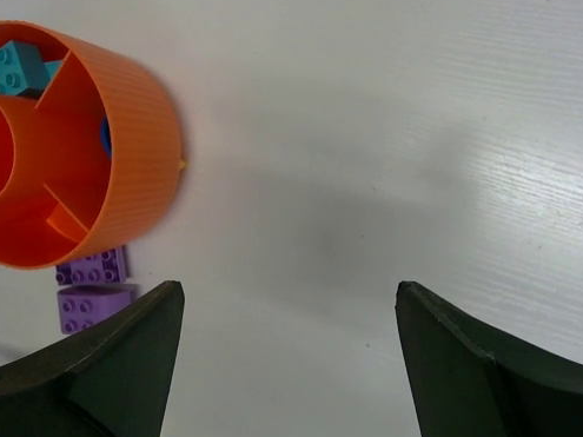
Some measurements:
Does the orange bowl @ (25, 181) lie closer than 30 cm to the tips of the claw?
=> Yes.
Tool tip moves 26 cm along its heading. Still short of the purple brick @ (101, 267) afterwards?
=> No.
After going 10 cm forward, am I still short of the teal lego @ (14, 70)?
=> Yes.
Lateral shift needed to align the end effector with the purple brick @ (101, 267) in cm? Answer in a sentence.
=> I need to move sideways to line up with the purple brick @ (101, 267), and the move is 14.7 cm to the left.
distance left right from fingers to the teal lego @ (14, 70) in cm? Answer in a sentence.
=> Measured sideways from the fingers, the position of the teal lego @ (14, 70) is 16.9 cm to the left.
